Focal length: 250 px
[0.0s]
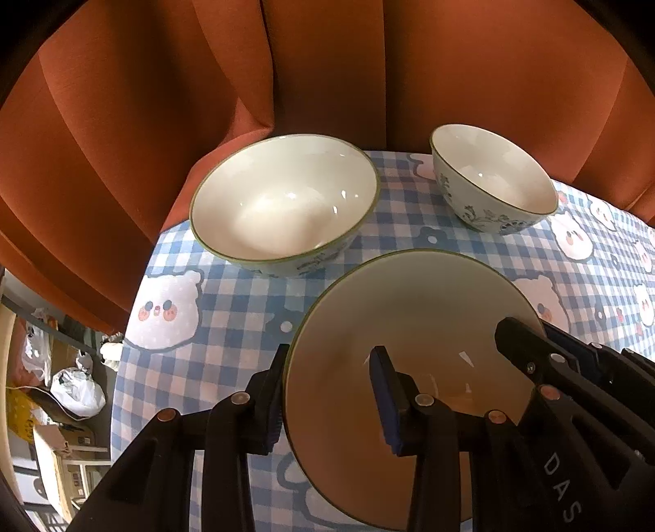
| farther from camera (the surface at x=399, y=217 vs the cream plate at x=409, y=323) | The surface at x=399, y=217. |
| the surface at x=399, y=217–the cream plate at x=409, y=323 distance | 12.6 cm. |
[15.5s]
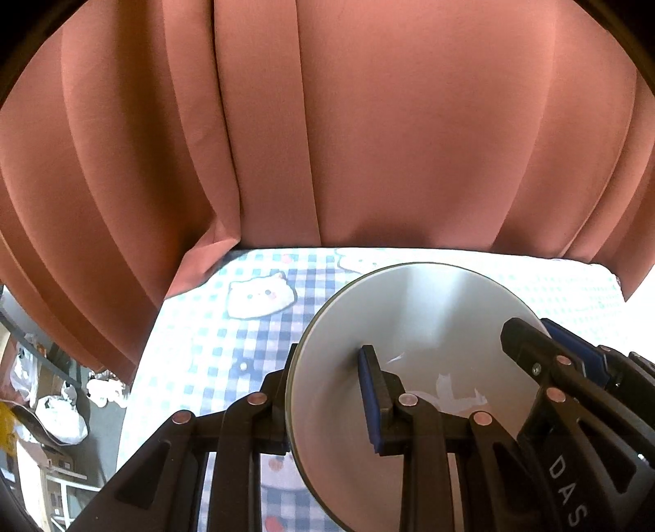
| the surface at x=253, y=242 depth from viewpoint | 41.2 cm. |
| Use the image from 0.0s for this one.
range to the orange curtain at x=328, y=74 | 17.0 cm. |
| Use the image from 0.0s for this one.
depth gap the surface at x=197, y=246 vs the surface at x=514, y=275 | 3.2 cm. |
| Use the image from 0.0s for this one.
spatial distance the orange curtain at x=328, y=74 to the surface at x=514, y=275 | 25.1 cm. |
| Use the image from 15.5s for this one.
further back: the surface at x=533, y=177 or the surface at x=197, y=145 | The surface at x=533, y=177. |
